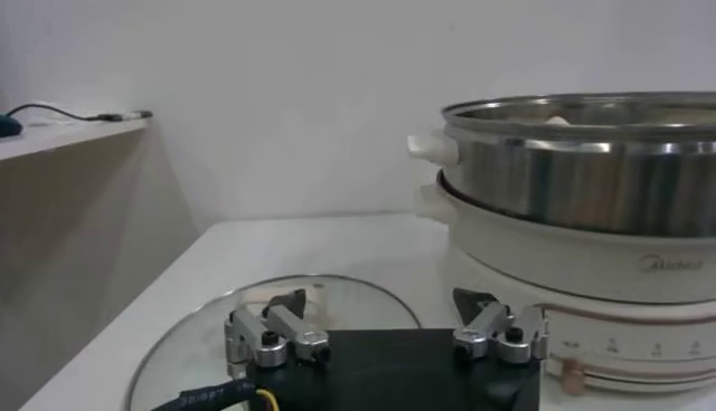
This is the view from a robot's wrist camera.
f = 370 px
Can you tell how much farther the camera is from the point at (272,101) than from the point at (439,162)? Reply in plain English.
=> Approximately 32.1 centimetres.
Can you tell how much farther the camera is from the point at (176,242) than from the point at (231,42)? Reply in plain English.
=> Approximately 13.2 centimetres.
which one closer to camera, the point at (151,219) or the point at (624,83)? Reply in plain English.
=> The point at (624,83) is in front.
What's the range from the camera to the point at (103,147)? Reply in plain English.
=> Maybe 69.4 centimetres.
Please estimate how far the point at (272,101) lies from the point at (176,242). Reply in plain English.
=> Around 36.1 centimetres, point to point.
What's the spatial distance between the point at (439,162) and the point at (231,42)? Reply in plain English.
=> Estimated: 48.0 centimetres.
